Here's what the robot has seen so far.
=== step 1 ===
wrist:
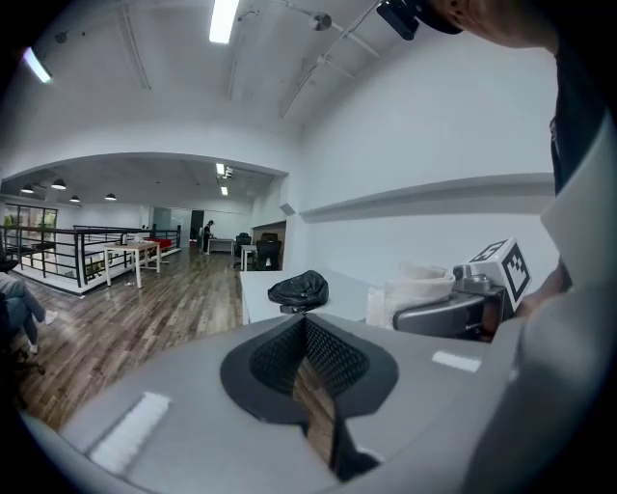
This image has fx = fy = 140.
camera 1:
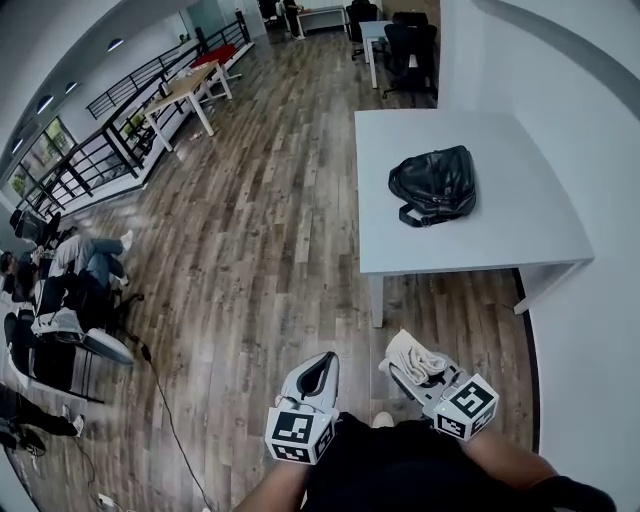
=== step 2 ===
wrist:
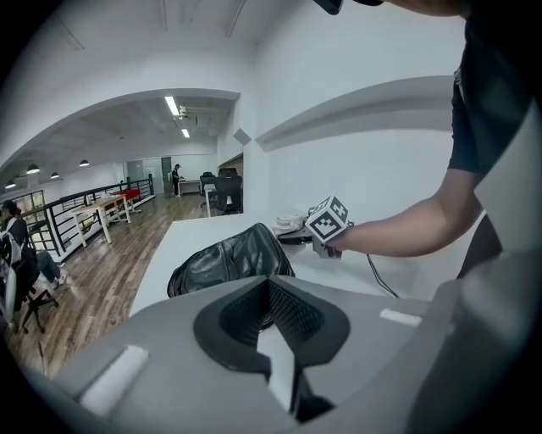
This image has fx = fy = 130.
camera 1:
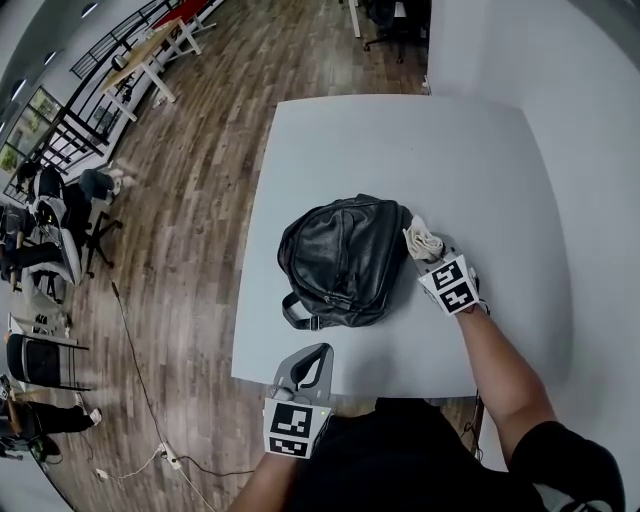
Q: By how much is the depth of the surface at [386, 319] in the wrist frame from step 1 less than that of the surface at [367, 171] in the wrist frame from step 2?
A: 0.42 metres
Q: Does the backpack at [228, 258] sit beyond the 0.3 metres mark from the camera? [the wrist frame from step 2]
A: Yep
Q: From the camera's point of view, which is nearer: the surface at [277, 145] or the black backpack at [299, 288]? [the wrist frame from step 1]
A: The black backpack at [299, 288]
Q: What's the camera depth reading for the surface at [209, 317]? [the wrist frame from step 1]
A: 1.58 metres
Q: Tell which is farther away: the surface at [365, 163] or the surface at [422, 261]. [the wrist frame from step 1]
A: The surface at [365, 163]
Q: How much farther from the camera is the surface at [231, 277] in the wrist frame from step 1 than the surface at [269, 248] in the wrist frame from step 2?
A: 3.09 metres
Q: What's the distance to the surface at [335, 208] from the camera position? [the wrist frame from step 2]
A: 0.25 metres
